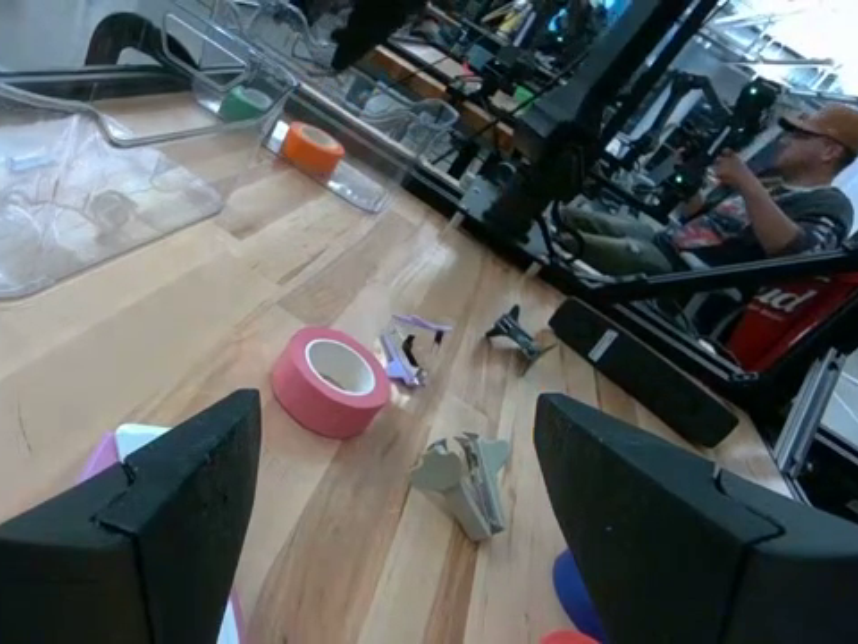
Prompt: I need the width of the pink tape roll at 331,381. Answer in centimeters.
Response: Close to 6.1 centimeters.

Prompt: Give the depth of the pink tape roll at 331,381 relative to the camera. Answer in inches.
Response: Around 12.8 inches.

